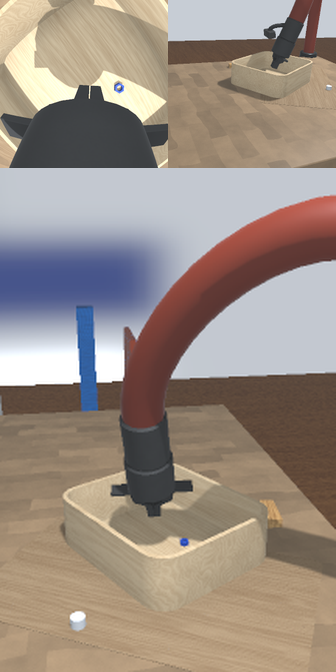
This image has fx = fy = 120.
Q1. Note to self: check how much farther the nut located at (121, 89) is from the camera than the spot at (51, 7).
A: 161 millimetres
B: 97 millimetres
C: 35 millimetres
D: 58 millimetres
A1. C

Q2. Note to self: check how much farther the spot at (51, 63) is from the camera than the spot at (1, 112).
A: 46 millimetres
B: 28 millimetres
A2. A

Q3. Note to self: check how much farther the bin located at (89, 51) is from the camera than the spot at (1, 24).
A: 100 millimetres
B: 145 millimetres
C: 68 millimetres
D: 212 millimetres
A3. C

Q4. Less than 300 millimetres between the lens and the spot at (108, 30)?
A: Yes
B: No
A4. A

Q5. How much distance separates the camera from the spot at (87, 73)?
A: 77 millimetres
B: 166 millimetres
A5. B

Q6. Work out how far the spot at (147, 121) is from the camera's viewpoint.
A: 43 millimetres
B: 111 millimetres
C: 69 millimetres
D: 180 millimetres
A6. D

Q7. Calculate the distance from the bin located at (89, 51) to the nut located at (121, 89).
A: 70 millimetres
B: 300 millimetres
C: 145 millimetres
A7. A

